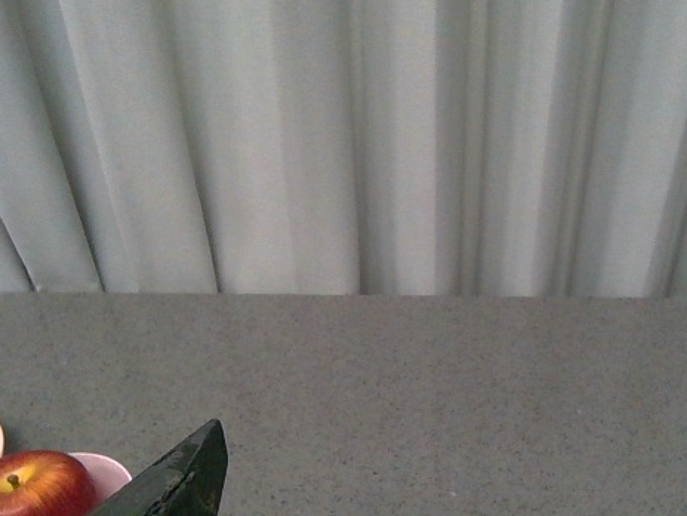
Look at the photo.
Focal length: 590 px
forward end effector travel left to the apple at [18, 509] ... 6.3 in
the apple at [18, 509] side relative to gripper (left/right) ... left
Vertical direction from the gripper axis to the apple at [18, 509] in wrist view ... down
